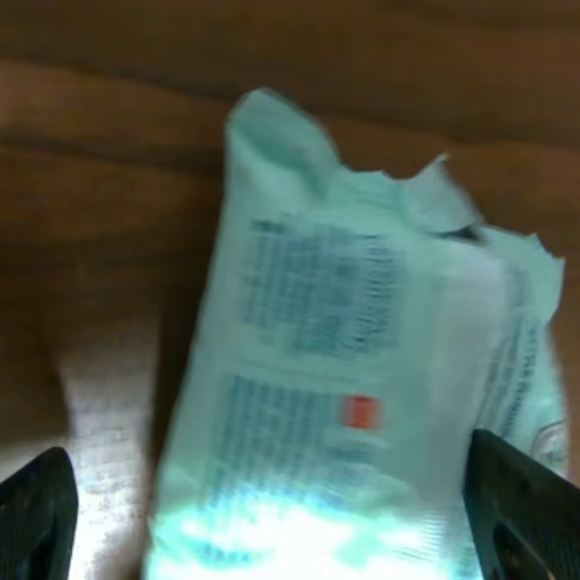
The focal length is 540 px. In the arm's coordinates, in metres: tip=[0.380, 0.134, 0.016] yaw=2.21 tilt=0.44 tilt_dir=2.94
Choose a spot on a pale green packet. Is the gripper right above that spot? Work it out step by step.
Pale green packet: at (360, 378)
Where the gripper would land: (254, 487)
Offset right in the image: about 0.019 m
Offset up in the image: about 0.019 m
Image right, in the arm's axes = (cos(yaw), sin(yaw)) = (cos(2.21), sin(2.21)) = (-0.597, 0.803)
Image up, in the arm's axes = (-sin(yaw), cos(yaw)) = (-0.803, -0.597)
Move = offset right * image right + offset up * image up = 0.019 * (-0.597, 0.803) + 0.019 * (-0.803, -0.597) = (-0.027, 0.004) m
Target = tip + move = (0.380, 0.134) + (-0.027, 0.004) = (0.353, 0.138) m
Length of the move = sqrt((-0.027)^2 + 0.004^2) = 0.027 m
Lined up (within 0.02 m)? 0.027 >= 0.02, so no
